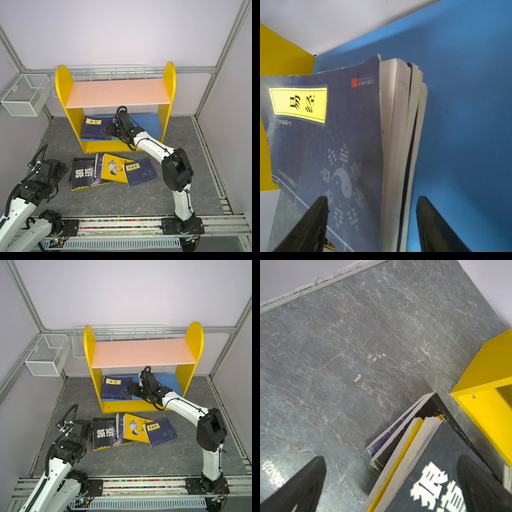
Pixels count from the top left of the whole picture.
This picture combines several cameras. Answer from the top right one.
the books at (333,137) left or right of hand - Left
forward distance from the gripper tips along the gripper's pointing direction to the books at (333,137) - 4.1 cm
